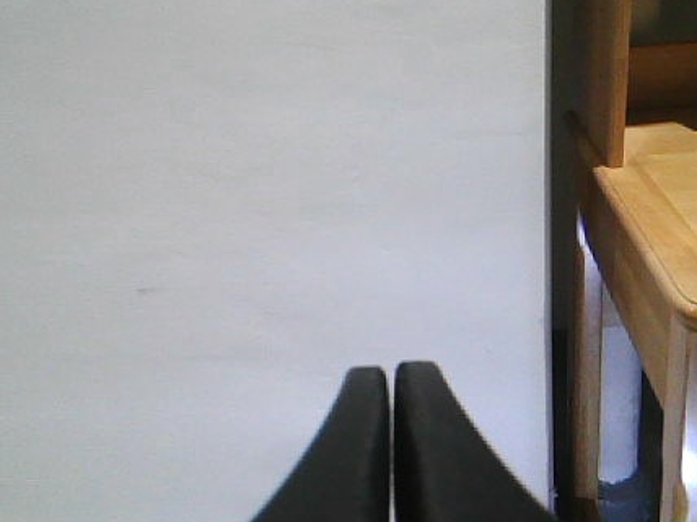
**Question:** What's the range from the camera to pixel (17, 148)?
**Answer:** 86.7 cm

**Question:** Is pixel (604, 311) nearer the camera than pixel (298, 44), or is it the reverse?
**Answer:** pixel (298, 44)

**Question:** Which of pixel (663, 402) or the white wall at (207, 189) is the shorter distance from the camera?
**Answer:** pixel (663, 402)

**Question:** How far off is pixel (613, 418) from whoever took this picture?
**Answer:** 123.8 cm

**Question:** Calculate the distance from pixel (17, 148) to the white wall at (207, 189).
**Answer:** 20.1 cm

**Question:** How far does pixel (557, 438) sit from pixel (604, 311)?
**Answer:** 23.7 cm

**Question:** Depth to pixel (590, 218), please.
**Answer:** 88.8 cm

